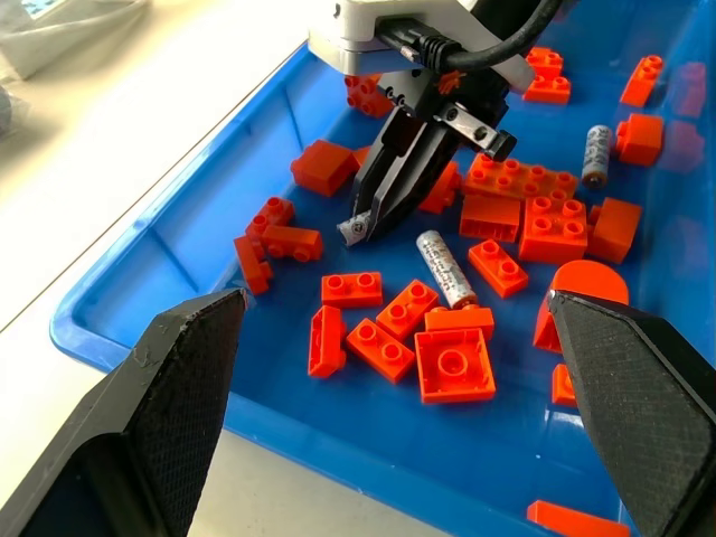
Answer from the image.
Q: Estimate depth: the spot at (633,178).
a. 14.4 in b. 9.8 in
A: b. 9.8 in
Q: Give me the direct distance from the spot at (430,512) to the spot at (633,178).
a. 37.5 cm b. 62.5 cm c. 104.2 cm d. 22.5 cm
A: d. 22.5 cm
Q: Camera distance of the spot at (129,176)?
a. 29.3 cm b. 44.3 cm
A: a. 29.3 cm
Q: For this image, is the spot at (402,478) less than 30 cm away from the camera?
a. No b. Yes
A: b. Yes
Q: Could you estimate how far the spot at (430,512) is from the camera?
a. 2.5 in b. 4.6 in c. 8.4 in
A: b. 4.6 in
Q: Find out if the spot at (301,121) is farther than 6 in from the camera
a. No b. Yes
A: b. Yes
